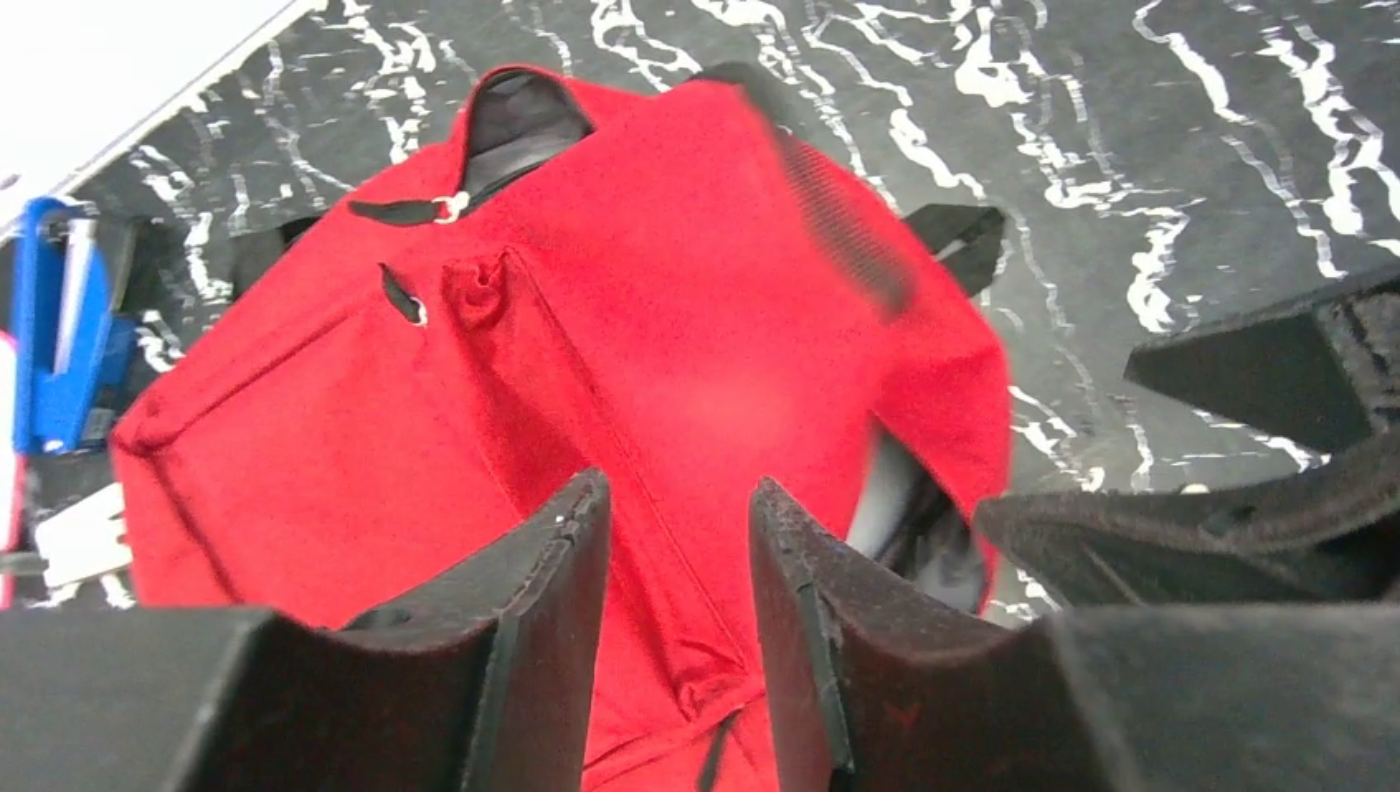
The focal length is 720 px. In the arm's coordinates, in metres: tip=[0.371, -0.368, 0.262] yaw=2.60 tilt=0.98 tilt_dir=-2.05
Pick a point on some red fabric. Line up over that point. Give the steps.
Red fabric: at (654, 345)
Spot straight below the gripper: (720, 479)
Gap right in the picture ≈ -0.030 m
Gap up in the picture ≈ 0.061 m
Picture right, in the arm's axes = (cos(yaw), sin(yaw)) = (cos(2.60), sin(2.60)) = (-0.857, 0.516)
Picture up, in the arm's axes = (-sin(yaw), cos(yaw)) = (-0.516, -0.857)
Move = gap right × picture right + gap up × picture up = -0.030 × (-0.857, 0.516) + 0.061 × (-0.516, -0.857) = (-0.006, -0.068) m
Target = tip + move = (0.371, -0.368) + (-0.006, -0.068) = (0.365, -0.436) m
Length of the move = √((-0.006)² + (-0.068)²) = 0.068 m
Already lined up (within 0.02 m)? 0.068 ≥ 0.02, so no
